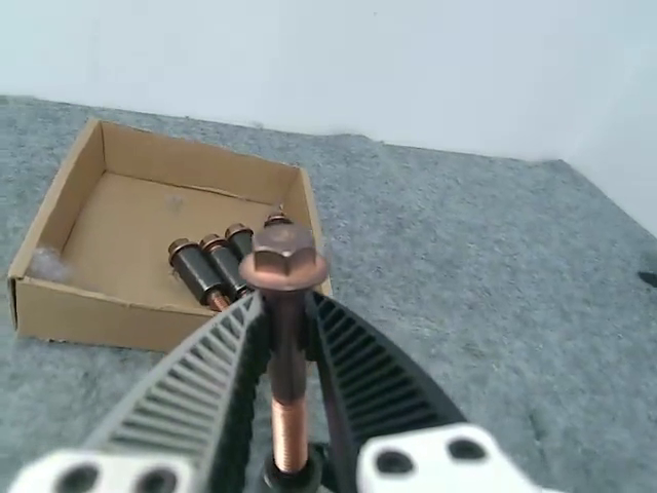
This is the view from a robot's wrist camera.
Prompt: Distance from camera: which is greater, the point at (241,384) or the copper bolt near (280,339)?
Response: copper bolt near (280,339)

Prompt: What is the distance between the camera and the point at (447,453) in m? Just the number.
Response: 0.072

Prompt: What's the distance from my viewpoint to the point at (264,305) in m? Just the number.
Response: 0.115

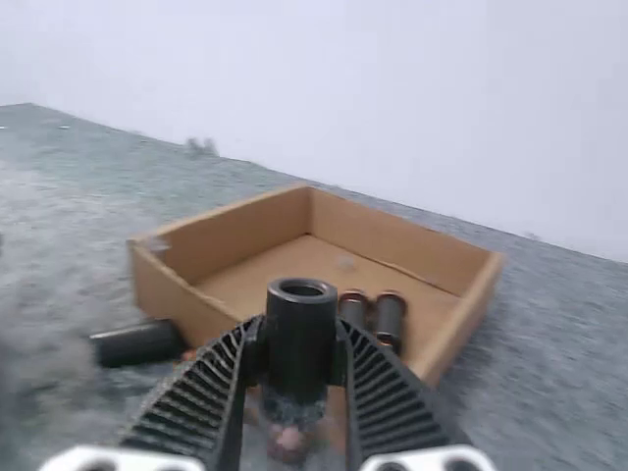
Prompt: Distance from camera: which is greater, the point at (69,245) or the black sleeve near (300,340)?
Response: point at (69,245)

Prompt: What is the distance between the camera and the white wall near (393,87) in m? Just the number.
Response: 0.409

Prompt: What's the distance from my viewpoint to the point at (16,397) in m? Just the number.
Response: 0.186

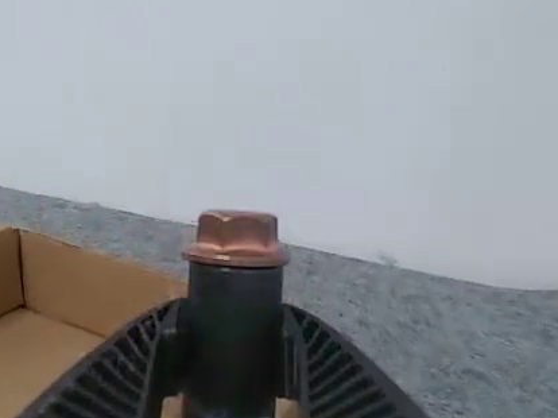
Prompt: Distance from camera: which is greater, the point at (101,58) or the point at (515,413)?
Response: point at (101,58)

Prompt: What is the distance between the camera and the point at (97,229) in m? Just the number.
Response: 0.495

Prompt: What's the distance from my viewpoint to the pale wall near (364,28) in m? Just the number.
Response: 0.415

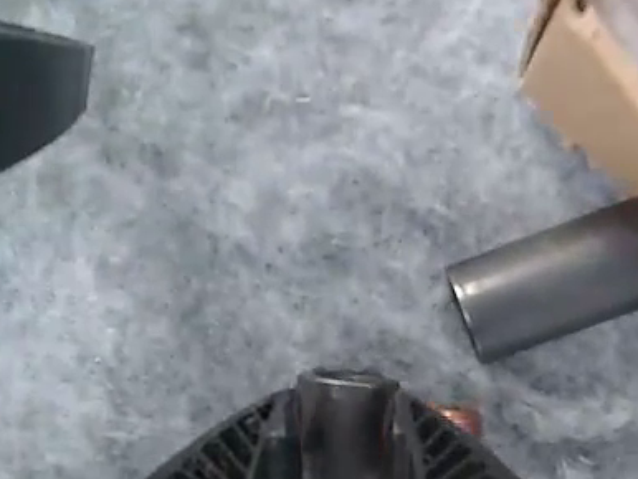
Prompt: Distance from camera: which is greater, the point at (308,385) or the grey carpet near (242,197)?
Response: grey carpet near (242,197)

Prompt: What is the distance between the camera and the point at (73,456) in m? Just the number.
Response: 0.150

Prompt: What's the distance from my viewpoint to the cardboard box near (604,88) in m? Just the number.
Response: 0.105

